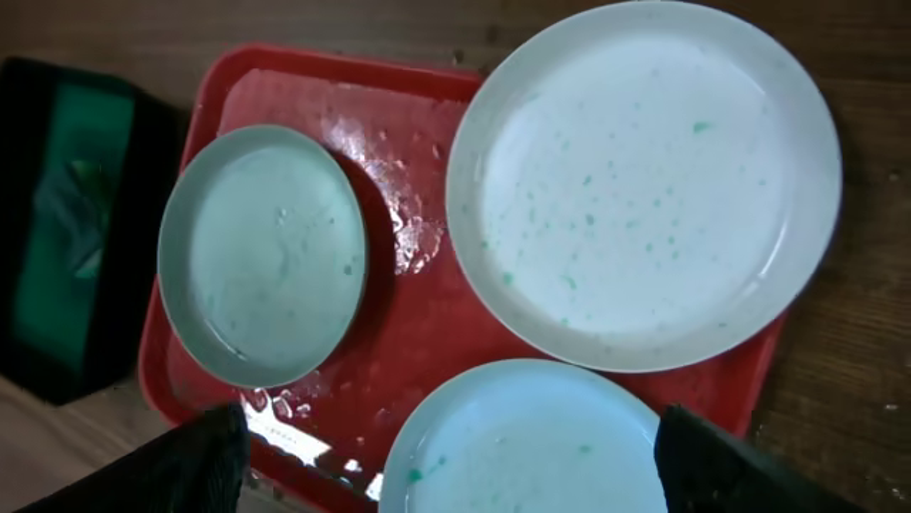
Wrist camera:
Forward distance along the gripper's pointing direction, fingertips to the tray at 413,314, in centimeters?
18.7 cm
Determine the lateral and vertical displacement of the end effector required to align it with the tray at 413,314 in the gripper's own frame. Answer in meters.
left 0.026 m; down 0.090 m
